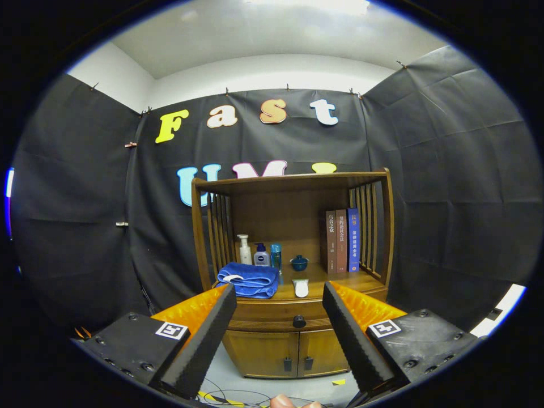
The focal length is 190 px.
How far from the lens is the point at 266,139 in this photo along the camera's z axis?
1.207m

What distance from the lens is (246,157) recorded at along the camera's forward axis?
1185 mm

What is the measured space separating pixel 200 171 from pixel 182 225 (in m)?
0.418

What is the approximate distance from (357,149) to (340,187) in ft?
2.250

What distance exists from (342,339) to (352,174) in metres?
0.466

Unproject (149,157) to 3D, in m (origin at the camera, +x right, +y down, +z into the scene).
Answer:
(-0.934, -0.412, 1.149)

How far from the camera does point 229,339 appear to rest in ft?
1.457

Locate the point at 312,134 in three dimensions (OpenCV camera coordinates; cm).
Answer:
(28.2, -56.8, 121.3)

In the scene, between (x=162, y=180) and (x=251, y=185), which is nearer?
(x=251, y=185)

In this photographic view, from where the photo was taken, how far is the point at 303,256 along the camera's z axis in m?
0.787

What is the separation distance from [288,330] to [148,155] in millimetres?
1500

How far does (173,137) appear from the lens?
1.191 meters

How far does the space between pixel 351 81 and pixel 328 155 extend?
1127 millimetres

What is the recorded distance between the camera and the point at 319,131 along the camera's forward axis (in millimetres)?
1219

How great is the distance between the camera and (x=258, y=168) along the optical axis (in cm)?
117.4

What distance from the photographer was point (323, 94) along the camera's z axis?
1.286 meters

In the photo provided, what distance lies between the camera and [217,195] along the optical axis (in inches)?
26.68

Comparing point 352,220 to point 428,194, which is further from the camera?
point 428,194

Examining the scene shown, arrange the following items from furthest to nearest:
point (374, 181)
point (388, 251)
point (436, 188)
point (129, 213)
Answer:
1. point (129, 213)
2. point (436, 188)
3. point (374, 181)
4. point (388, 251)

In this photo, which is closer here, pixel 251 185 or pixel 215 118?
pixel 251 185

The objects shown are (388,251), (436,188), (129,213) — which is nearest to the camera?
(388,251)

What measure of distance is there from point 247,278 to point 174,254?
0.834 m

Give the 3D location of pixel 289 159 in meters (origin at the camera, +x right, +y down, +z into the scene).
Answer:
(0.111, -0.335, 1.181)
